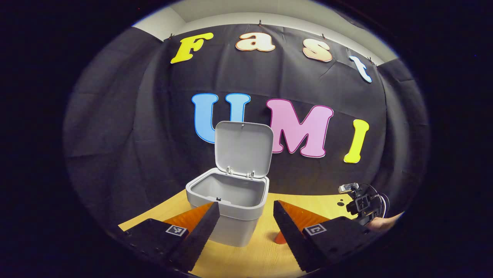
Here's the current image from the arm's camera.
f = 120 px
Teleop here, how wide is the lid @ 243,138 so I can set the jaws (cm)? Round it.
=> ~19 centimeters
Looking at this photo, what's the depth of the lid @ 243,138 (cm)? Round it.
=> ~39 centimeters
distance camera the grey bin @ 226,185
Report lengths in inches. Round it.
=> ~18 inches
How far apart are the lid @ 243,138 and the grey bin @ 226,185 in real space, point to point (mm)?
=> ~230 millimeters
